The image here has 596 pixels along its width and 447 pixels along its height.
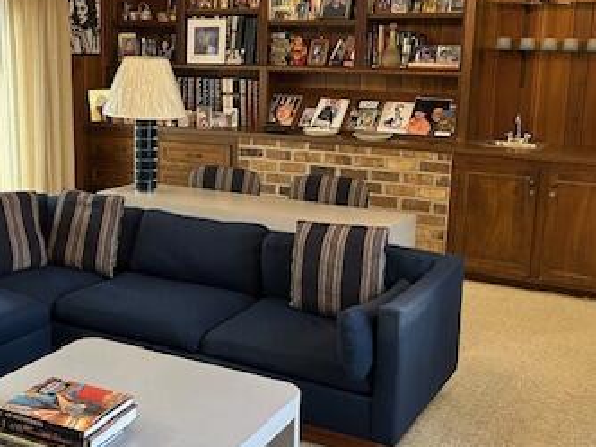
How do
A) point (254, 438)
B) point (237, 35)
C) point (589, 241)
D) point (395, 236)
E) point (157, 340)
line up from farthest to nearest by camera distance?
point (237, 35) > point (589, 241) > point (395, 236) > point (157, 340) > point (254, 438)

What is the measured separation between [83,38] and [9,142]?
3.61 ft

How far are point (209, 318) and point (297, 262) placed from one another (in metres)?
0.44

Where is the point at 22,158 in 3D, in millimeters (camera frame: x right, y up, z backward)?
(-1924, 451, -5771)

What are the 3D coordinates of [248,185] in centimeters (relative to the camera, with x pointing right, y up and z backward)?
(-28, 22, -485)

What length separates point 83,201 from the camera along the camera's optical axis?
4175 millimetres

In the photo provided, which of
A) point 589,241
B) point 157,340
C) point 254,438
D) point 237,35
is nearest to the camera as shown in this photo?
point 254,438

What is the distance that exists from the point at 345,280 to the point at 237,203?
117 centimetres

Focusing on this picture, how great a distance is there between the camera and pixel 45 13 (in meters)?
5.77

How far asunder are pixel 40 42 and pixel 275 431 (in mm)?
4066

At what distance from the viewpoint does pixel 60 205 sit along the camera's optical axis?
4.20 meters

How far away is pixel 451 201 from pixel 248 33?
6.33 feet

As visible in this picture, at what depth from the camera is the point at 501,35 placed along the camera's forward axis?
5.73 m

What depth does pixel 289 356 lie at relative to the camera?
127 inches

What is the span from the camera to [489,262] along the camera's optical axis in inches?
215

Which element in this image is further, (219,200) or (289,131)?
(289,131)

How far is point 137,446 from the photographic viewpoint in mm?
2351

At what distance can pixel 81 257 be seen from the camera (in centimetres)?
410

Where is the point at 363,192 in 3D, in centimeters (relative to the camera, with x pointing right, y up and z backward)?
(35, 17, -465)

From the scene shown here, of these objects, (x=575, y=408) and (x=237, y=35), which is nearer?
(x=575, y=408)

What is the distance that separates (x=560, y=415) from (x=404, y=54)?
2899 mm

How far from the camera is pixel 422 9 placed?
18.6 feet

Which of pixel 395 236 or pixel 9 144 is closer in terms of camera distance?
pixel 395 236
